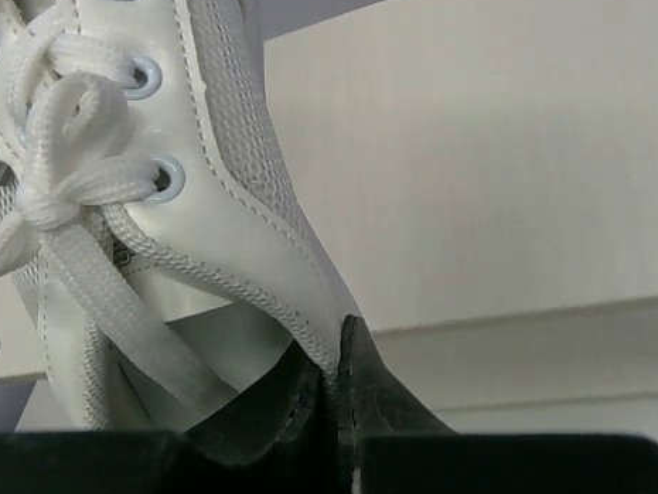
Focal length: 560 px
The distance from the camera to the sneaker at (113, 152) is 10.4 centimetres.
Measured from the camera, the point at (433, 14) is 30.5 centimetres away.
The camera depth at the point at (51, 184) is 9.8 centimetres.
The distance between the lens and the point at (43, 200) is 9.7 centimetres.
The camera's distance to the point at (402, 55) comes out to 30.5 centimetres.
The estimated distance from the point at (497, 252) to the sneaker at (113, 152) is 17.8 centimetres.
